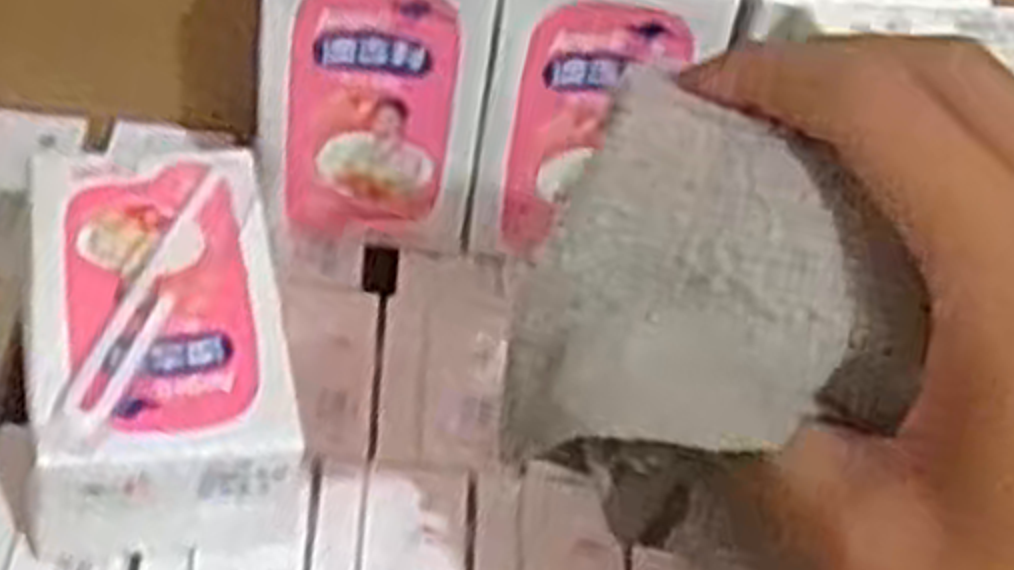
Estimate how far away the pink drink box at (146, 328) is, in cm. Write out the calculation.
Endpoints: (161, 155), (161, 549)
Physical size: about 10.5 cm
Size in pixels = 549 - 155 = 394 px
Focal length: about 1590 px
Depth = focal length * physical size / size in pixels = 1590 * 10.5 / 394 = 42.4 cm
